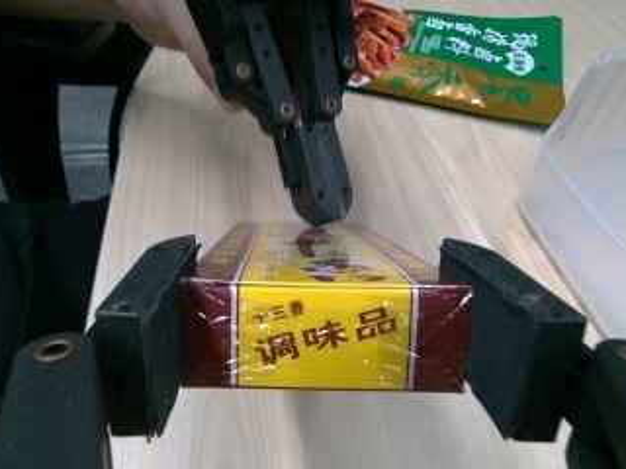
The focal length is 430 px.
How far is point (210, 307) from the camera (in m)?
0.072
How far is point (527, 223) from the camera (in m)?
0.265
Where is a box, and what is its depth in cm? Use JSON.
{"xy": [319, 311], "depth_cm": 7.2}
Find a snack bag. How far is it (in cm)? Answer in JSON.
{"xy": [472, 63], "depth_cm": 36.3}
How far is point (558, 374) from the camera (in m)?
0.066
